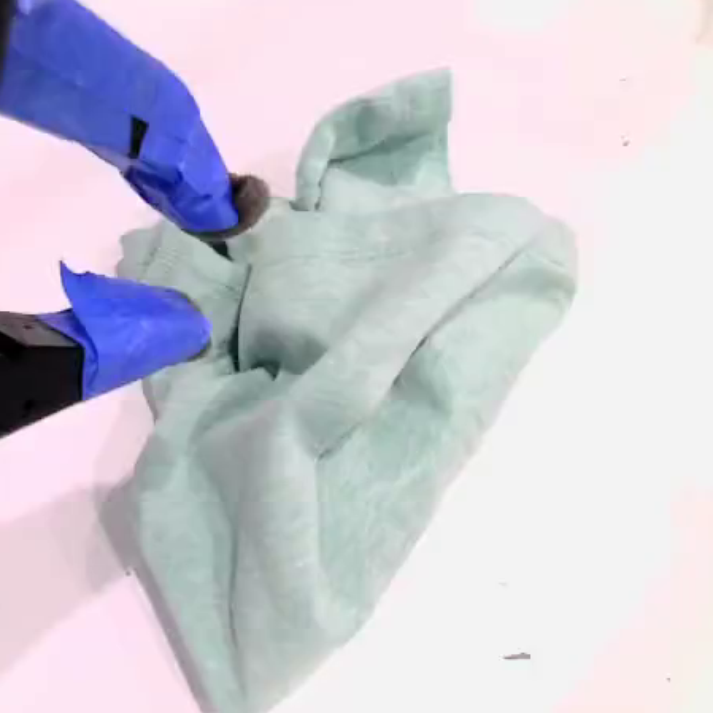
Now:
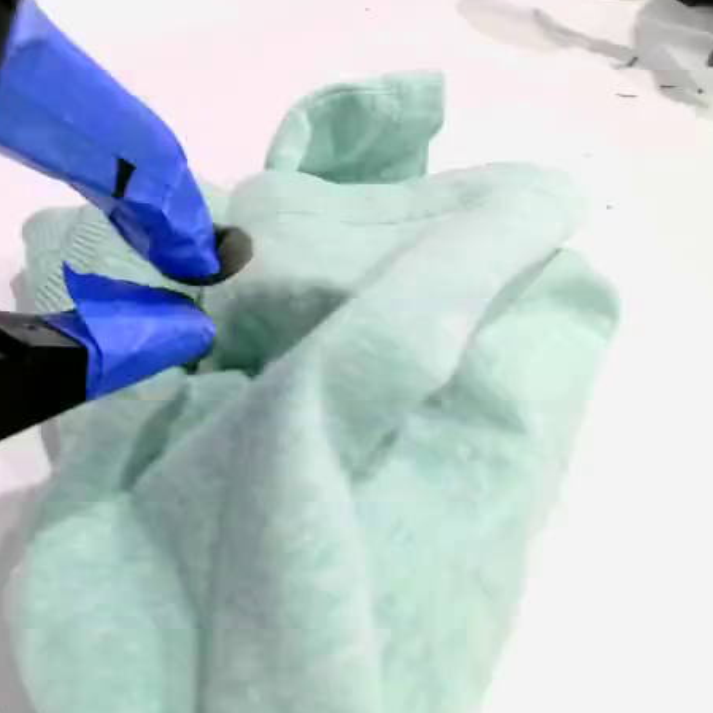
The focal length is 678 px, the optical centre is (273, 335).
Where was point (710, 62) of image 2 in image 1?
out of view
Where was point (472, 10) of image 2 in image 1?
out of view
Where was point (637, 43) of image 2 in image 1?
out of view
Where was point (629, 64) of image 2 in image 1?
out of view
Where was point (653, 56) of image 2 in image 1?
out of view
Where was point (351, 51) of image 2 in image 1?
out of view
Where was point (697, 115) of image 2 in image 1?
out of view
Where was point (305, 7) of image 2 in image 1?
out of view
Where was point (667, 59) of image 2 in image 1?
out of view
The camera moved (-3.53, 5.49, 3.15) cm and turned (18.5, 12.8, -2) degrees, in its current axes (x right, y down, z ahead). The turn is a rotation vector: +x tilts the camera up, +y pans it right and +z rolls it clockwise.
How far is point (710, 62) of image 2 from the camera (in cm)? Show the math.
Match in image 1: out of view, so can't triangulate
Estimated depth: about 29.5 cm
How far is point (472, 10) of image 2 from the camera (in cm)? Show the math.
Match in image 1: out of view, so can't triangulate
Estimated depth: about 30.6 cm
